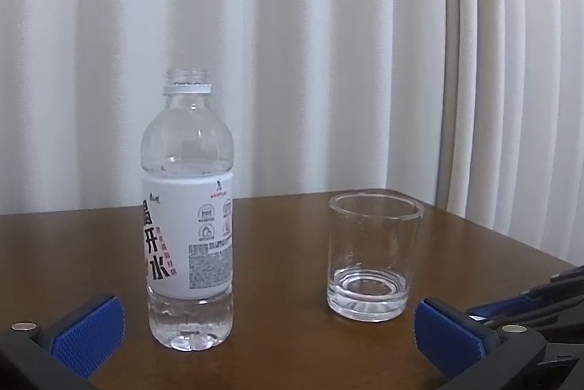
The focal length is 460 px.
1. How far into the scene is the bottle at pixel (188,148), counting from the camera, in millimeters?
Roughly 261 millimeters.
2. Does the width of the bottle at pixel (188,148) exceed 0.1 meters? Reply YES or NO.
NO.
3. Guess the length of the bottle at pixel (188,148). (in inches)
Roughly 7.0 inches.
